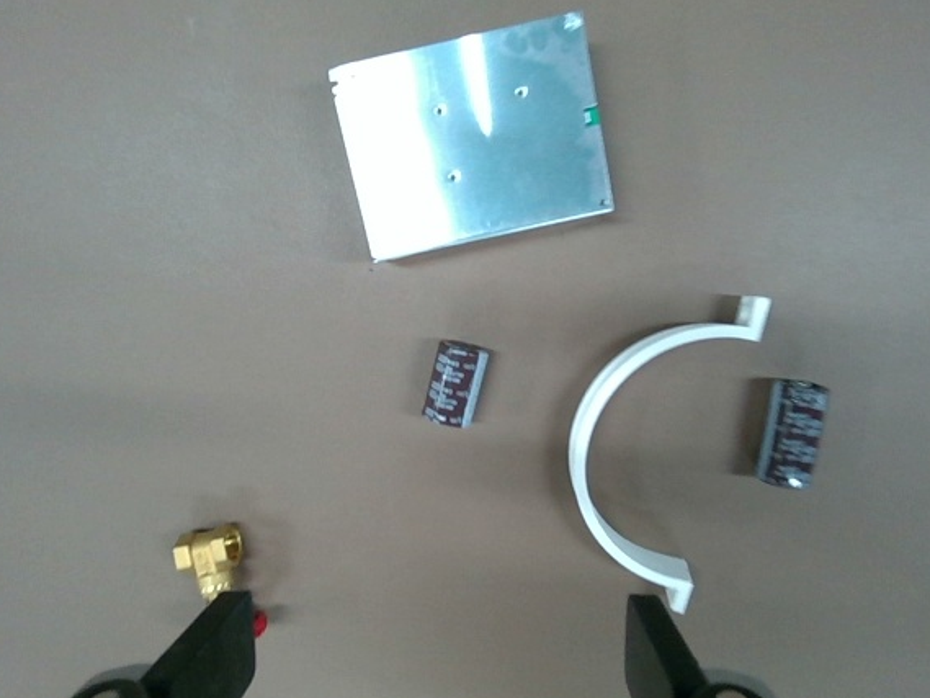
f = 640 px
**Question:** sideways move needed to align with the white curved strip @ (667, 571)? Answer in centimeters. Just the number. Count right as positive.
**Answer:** 13

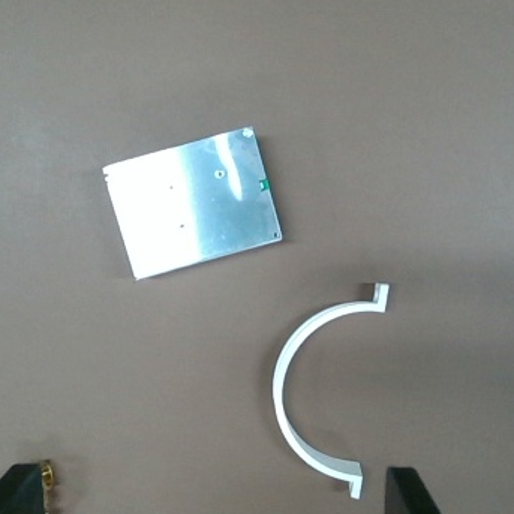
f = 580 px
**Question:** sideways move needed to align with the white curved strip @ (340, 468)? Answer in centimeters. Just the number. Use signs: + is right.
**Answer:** 9

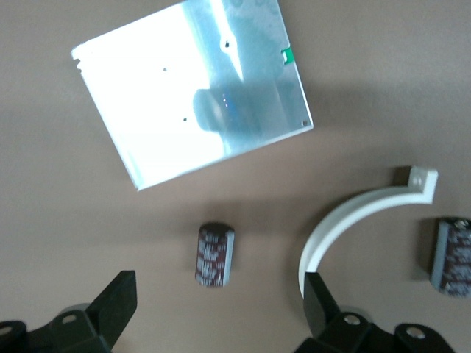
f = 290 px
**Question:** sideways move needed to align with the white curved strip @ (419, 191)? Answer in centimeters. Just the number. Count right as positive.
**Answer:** 15

